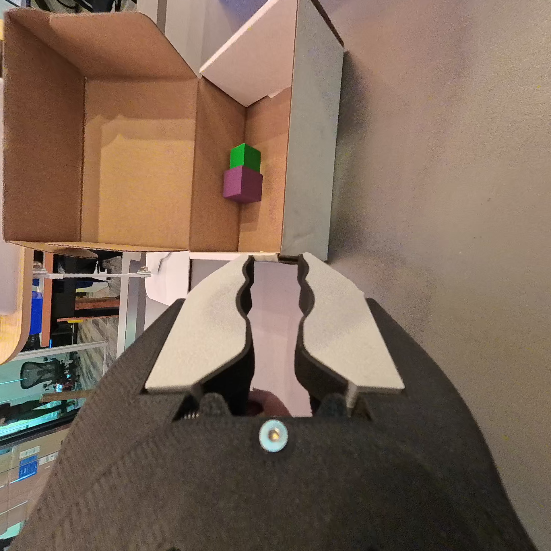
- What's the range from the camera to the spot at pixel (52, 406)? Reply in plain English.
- The spot at pixel (52, 406) is at a depth of 388.7 cm.
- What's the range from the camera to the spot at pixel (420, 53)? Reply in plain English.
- The spot at pixel (420, 53) is at a depth of 13.1 cm.
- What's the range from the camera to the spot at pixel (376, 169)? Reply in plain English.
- The spot at pixel (376, 169) is at a depth of 14.7 cm.
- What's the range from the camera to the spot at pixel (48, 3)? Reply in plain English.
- The spot at pixel (48, 3) is at a depth of 396.1 cm.
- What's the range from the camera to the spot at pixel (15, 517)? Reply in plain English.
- The spot at pixel (15, 517) is at a depth of 244.2 cm.
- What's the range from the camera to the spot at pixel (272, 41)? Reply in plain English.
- The spot at pixel (272, 41) is at a depth of 15.7 cm.
